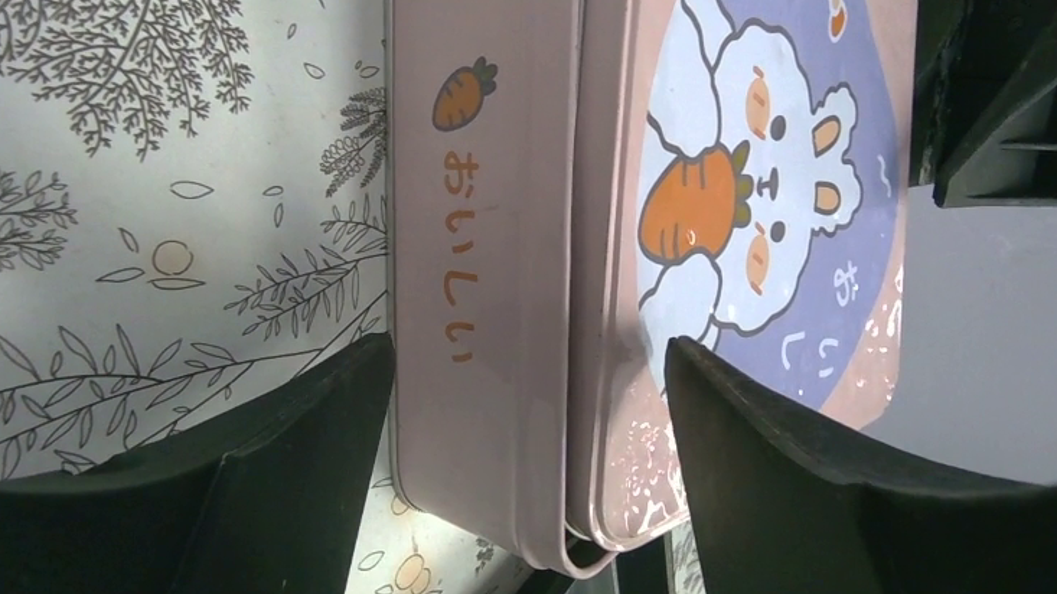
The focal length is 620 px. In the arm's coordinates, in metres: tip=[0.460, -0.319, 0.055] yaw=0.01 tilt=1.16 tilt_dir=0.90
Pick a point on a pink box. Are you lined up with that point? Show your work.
Pink box: at (651, 61)
Spot straight below the gripper: (529, 341)
Error right in the image ~ 0.007 m
Error up in the image ~ 0.064 m
Image right, in the arm's axes = (cos(yaw), sin(yaw)) = (cos(0.01), sin(0.01)) = (1.000, 0.010)
Image up, in the arm's axes = (-sin(yaw), cos(yaw)) = (-0.010, 1.000)
Move = error right * image right + error up * image up = 0.007 * (1.000, 0.010) + 0.064 * (-0.010, 1.000) = (0.006, 0.064) m
Goal = tip + move = (0.460, -0.319) + (0.006, 0.064) = (0.466, -0.255) m
Length of the move = sqrt(0.006**2 + 0.064**2) = 0.064 m
Lined up (within 0.02 m)? 0.064 >= 0.02, so no
